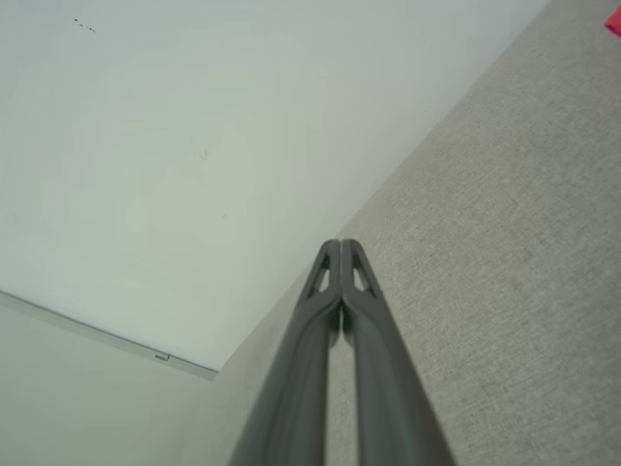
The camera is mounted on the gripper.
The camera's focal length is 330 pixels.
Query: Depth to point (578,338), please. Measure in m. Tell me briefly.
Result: The camera is separated from point (578,338) by 0.148 metres.
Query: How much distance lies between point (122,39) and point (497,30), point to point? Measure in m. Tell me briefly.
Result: The segment joining point (122,39) and point (497,30) has a length of 0.607 metres.
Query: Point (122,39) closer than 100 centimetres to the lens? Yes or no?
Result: yes
